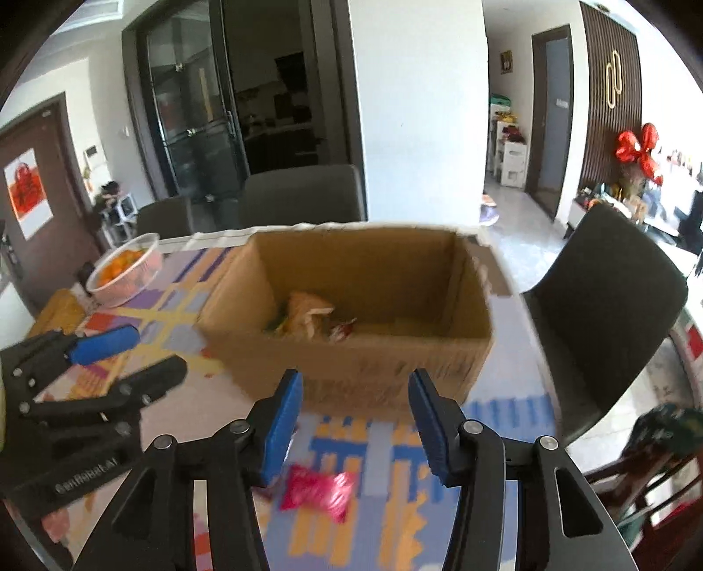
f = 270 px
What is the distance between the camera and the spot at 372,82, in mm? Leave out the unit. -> 921
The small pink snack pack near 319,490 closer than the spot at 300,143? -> Yes
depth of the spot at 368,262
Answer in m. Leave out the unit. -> 0.304
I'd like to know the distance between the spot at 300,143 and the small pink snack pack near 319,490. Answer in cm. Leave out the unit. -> 353.8
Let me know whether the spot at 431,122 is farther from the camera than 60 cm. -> Yes
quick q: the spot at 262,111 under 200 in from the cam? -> Yes
